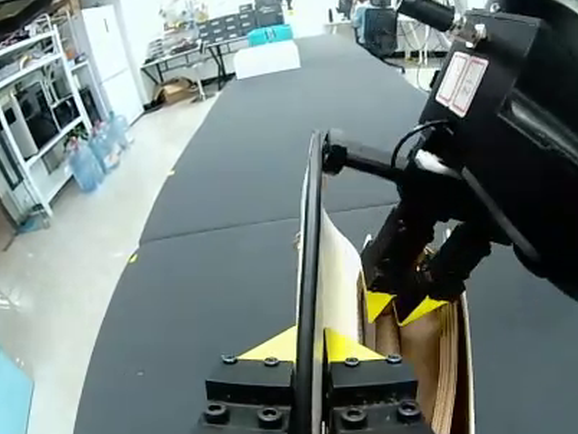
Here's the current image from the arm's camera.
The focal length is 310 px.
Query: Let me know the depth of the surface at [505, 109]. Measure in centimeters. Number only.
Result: 7.7
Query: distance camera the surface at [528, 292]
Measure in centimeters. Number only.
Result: 28.1
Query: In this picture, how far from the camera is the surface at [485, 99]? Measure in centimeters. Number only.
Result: 8.6
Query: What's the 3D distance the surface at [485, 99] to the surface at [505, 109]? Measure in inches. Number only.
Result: 0.5
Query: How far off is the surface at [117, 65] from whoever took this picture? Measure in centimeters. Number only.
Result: 398.3
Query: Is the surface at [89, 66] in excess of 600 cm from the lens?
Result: No
